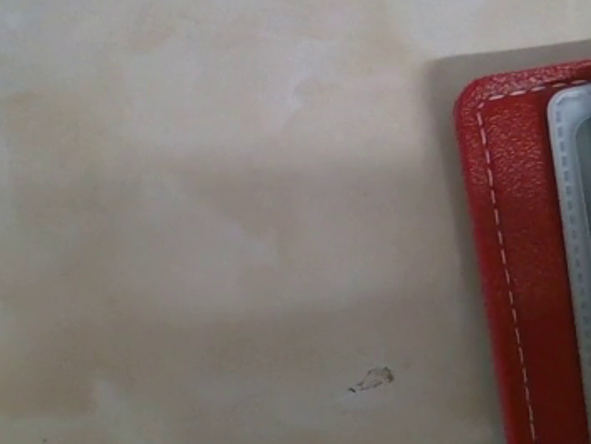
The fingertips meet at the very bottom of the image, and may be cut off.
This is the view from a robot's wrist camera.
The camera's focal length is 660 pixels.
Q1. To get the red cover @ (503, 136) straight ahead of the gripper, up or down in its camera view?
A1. up

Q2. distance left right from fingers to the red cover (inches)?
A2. 1.3 to the right

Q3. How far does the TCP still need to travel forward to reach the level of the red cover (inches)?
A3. 0.9

